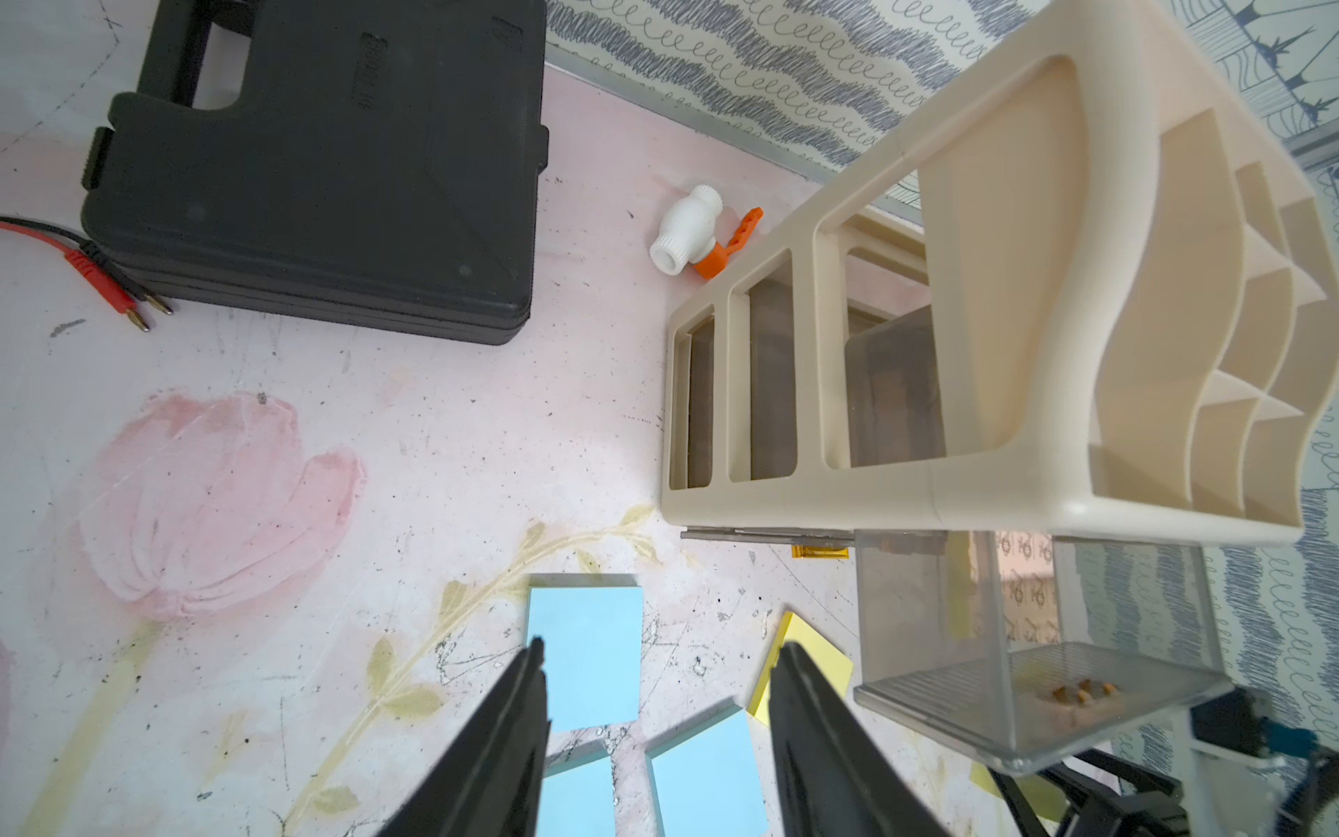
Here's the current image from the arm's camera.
If this photo were flipped vertically, which side would the black case located at column 341, row 199 be on, right or left?
=> left
Is a small leftward camera yaw a good way to centre the black case located at column 341, row 199?
=> yes
